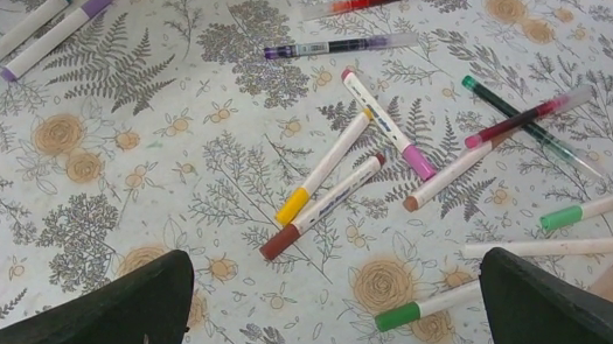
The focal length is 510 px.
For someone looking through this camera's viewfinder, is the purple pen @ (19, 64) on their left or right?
left
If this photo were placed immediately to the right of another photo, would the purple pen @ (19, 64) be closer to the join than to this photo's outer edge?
yes
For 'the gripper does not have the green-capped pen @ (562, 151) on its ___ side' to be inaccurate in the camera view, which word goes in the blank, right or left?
right
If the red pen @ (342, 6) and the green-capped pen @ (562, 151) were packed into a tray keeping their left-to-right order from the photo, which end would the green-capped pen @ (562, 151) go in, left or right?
right
